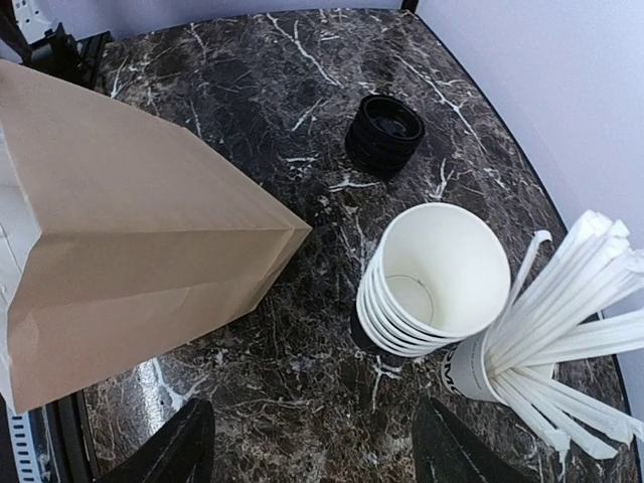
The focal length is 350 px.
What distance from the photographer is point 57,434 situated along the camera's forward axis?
27.5 centimetres

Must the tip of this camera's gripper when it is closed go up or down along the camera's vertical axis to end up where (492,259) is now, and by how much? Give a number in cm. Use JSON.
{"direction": "up", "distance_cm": 4.1}

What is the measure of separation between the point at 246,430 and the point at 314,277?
0.18 metres

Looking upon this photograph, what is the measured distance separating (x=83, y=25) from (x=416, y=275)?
81.4cm

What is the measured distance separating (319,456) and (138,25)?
84.4 cm

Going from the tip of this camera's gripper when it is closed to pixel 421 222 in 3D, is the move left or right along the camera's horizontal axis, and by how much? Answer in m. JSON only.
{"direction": "right", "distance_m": 0.072}

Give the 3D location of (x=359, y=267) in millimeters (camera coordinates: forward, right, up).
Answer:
(398, 55, -29)

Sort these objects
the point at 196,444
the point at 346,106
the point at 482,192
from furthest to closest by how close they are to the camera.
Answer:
the point at 346,106
the point at 482,192
the point at 196,444

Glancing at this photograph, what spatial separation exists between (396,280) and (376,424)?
166 millimetres

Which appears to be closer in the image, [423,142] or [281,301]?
[281,301]

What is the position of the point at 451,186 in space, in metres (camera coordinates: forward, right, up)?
(0.463, 0.198, 0.080)

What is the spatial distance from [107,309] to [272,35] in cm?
62.2

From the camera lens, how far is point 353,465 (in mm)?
305

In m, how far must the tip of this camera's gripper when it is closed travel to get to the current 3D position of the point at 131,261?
0.09

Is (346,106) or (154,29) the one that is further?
(154,29)

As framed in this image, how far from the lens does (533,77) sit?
46.2 centimetres

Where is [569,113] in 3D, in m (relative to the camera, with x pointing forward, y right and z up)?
(0.417, 0.407, 0.205)

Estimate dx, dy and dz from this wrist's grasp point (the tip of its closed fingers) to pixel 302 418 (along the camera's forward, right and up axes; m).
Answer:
(0.229, -0.011, -0.128)

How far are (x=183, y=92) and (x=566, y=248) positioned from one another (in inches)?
21.61

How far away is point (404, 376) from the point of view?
0.35 meters

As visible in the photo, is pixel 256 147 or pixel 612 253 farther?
pixel 256 147

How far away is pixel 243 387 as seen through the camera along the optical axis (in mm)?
330

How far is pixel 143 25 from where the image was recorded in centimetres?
59.5

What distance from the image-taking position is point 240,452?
11.84 inches

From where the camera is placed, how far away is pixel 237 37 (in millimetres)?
571

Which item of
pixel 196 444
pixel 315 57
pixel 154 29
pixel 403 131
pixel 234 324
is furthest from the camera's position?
pixel 154 29

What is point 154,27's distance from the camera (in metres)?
0.61
